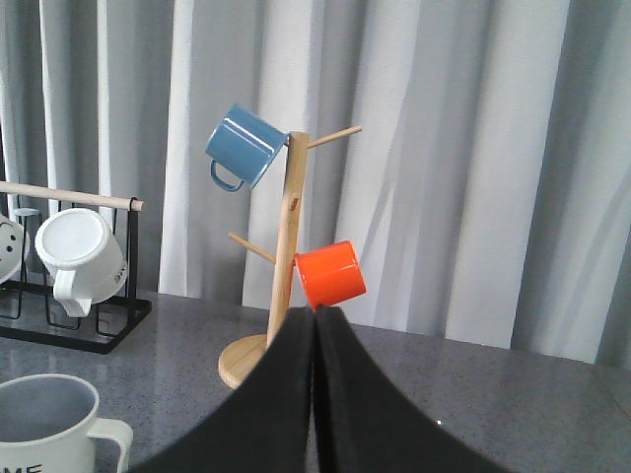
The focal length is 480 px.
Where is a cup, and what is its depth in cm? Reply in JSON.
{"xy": [244, 143], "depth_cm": 50.6}
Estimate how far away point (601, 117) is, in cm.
62.2
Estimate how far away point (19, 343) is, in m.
0.58
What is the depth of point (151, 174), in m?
0.77
